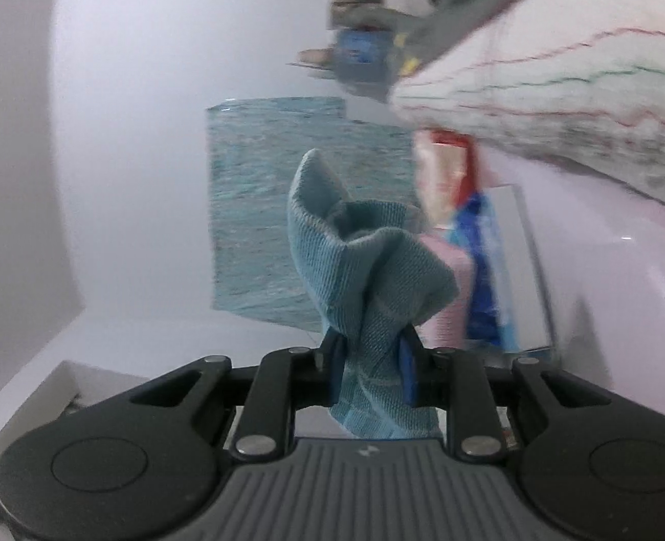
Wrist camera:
Estimate how far from the lens the spot at pixel <91, 246> is.
8 ft
Which is more close to camera, the spot at pixel <250, 259> or the spot at pixel <218, 134>?
the spot at pixel <218, 134>
What's the depth to the spot at pixel <59, 147>?
7 ft
Is the spot at pixel <590, 329> nearer than 0.2 ft to the camera or not? (Y/N)
N
Check if the spot at pixel <430, 304> is closer to camera than the spot at pixel <499, 482>. (Y/N)
N
